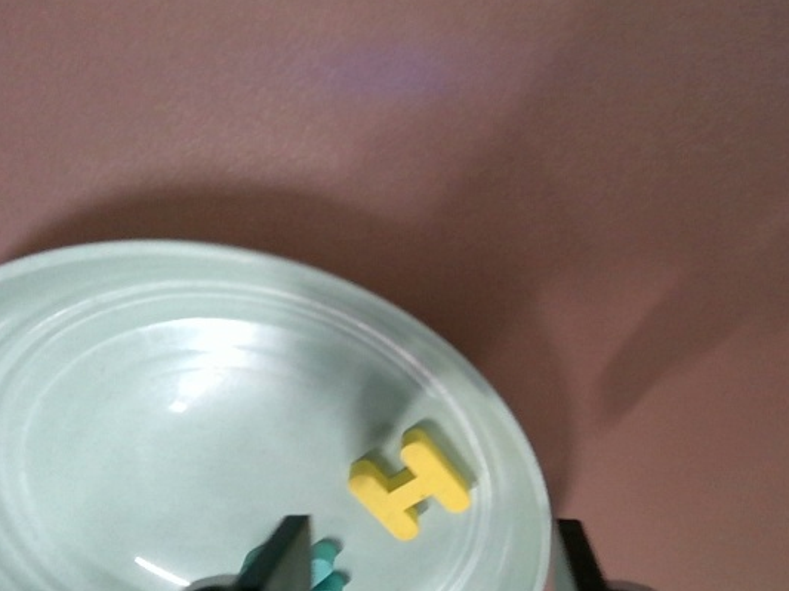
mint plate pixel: <125, 338>
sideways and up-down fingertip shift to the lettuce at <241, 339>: Not found.
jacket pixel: No jacket in view.
